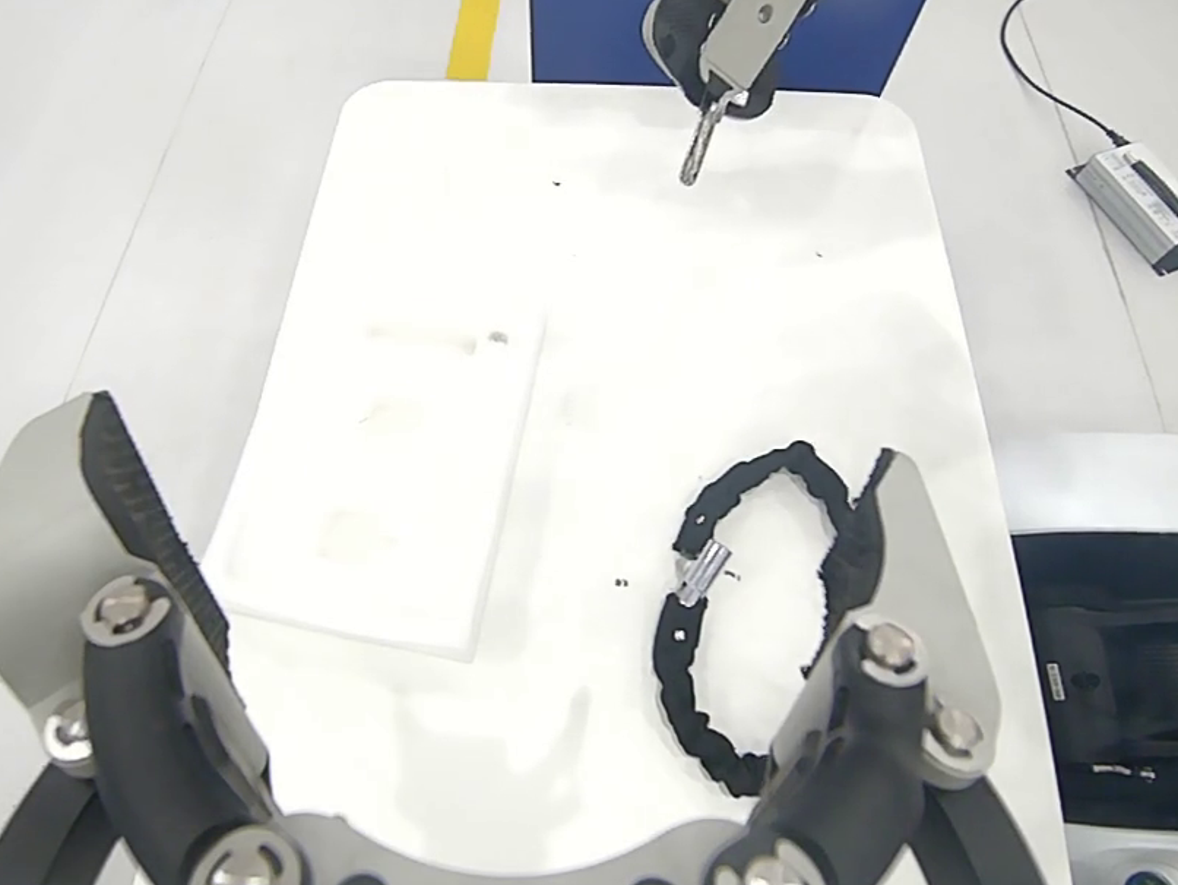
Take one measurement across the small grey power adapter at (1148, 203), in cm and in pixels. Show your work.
Real size ≈ 14.7 cm
Opposite edges: (1120, 228), (1174, 180)
Size in pixels = √((1174 - 1120)² + (228 - 180)²) = 72 px
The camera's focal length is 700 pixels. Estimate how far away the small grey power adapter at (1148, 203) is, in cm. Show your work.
Depth = focal length × real size / size in pixels = 700 × 14.7 / 72 = 142.9 cm
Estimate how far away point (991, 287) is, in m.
1.353
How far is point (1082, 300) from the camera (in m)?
1.327
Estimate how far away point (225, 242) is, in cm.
147.2
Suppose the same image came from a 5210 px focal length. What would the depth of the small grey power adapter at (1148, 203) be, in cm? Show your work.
Depth = focal length × real size / size in pixels = 5210 × 14.7 / 72 = 1063.7 cm
